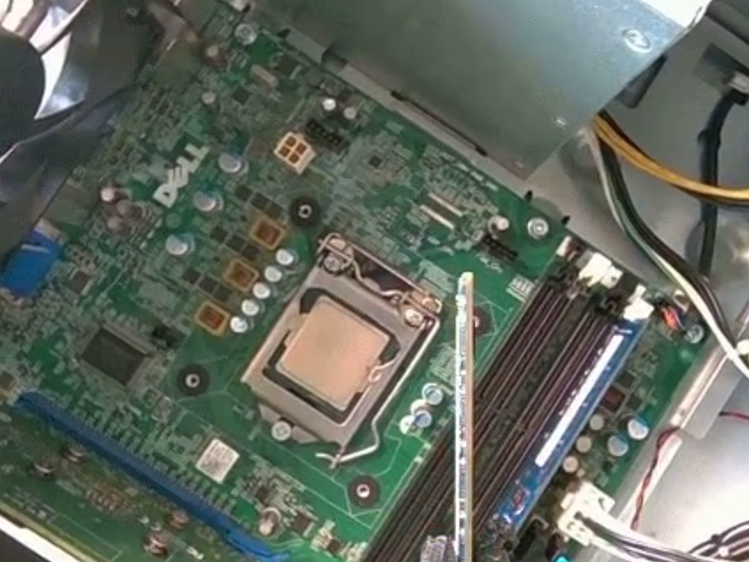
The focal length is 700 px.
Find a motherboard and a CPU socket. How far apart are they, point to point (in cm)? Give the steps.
Motherboard: pixel (179, 430), depth ≈ 25.8 cm
CPU socket: pixel (350, 336), depth ≈ 25.7 cm
Offset in the image plane ≈ 7.3 cm
Depth offset = 25.8 - 25.7 = 0.1 cm
Distance = √(offset in the image plane² + depth offset²) = √(7.3² + 0.1²) = 7.3 cm
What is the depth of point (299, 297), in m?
0.258
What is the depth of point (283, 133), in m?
0.263
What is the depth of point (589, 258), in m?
0.266
